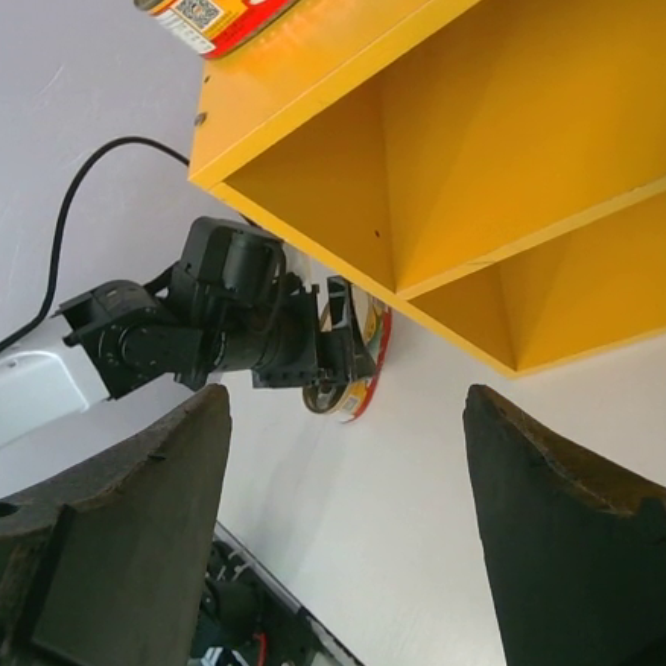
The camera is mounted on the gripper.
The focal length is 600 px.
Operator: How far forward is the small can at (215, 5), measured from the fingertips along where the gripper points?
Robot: Close to 0.22 m.
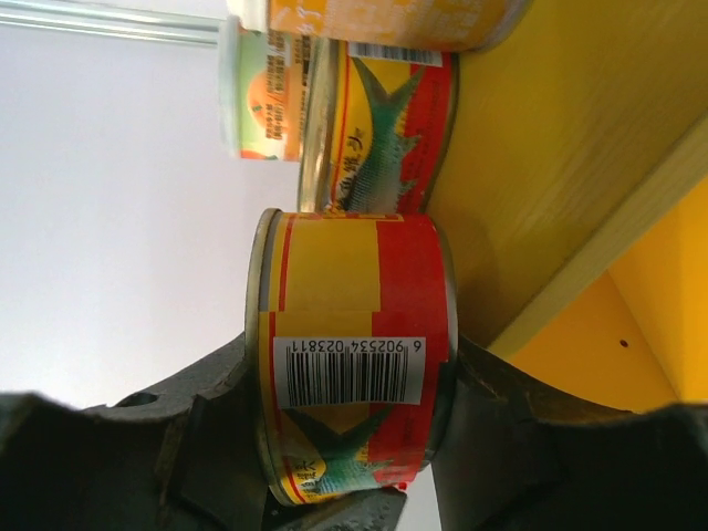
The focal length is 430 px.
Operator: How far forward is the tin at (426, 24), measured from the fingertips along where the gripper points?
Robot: Close to 0.04 m.
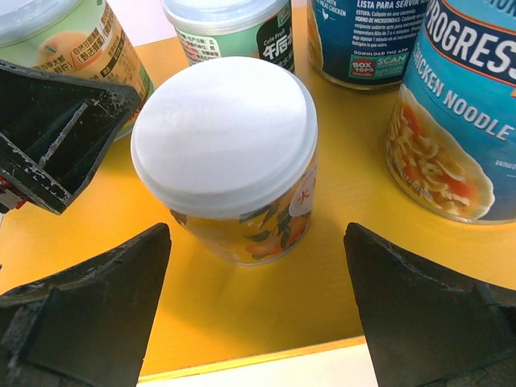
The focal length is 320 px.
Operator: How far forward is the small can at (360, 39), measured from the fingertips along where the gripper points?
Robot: Close to 0.09 m.
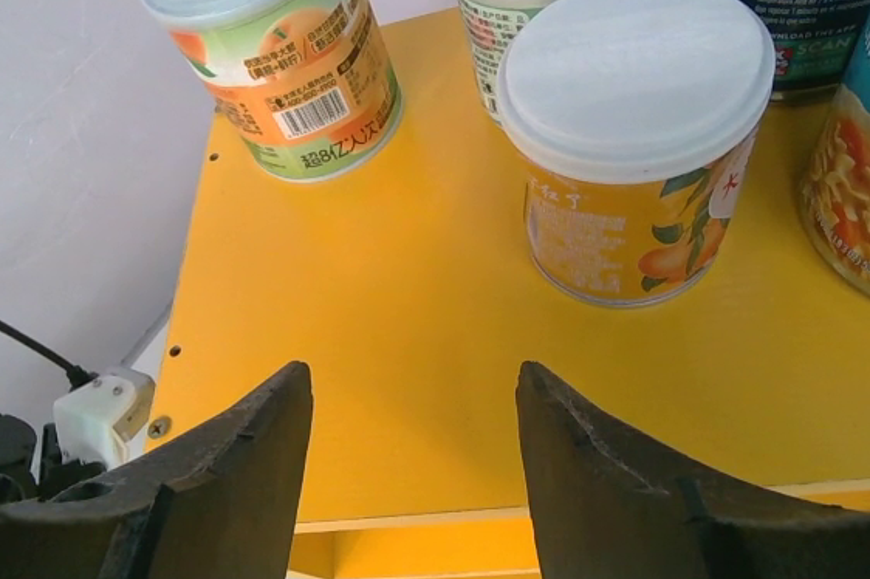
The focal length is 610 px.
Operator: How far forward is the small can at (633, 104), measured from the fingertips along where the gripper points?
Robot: Close to 0.04 m.
